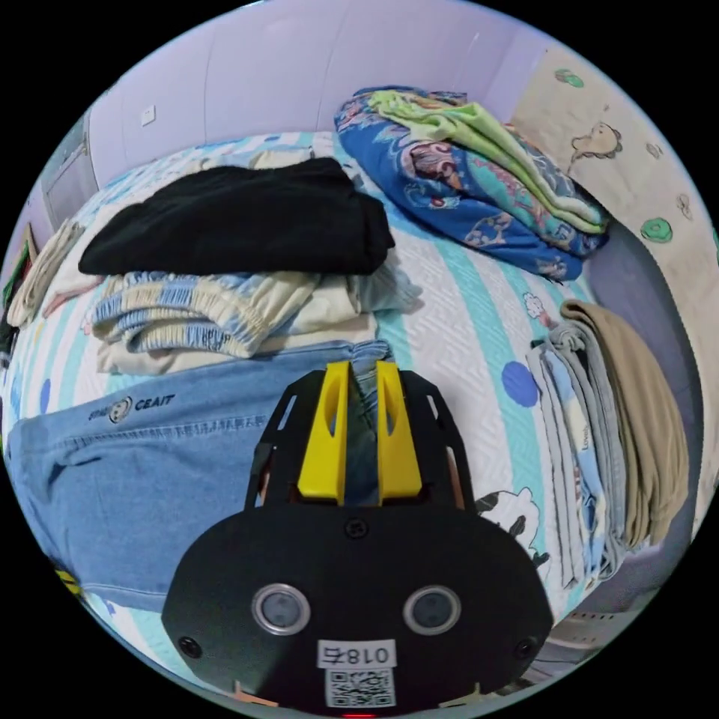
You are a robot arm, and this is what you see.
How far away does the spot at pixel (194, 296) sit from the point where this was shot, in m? 0.122
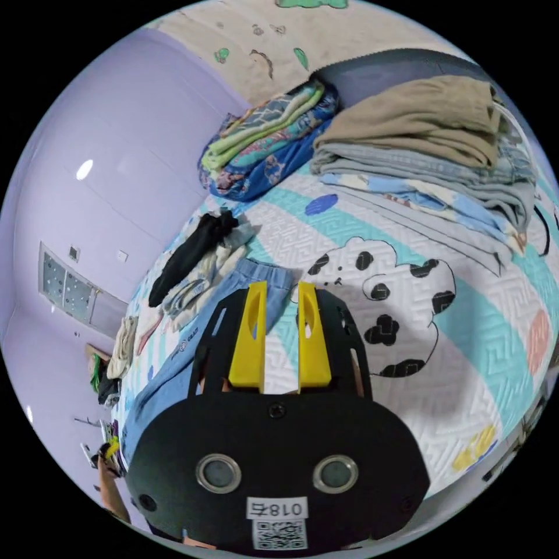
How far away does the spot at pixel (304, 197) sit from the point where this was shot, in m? 0.347
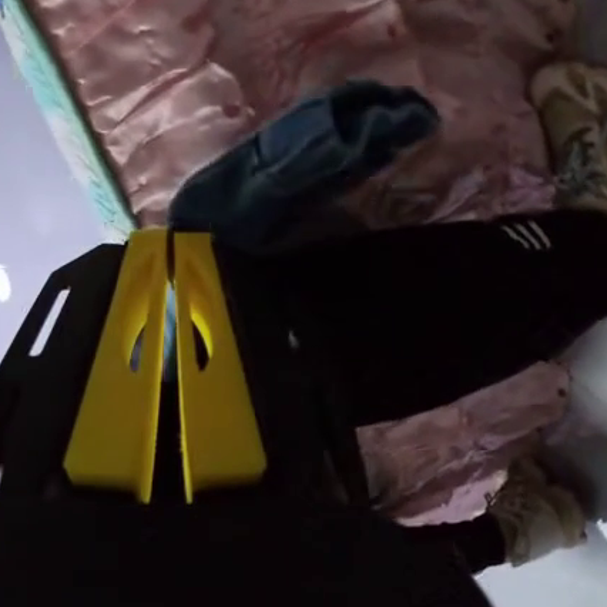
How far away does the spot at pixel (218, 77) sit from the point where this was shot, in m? 0.255
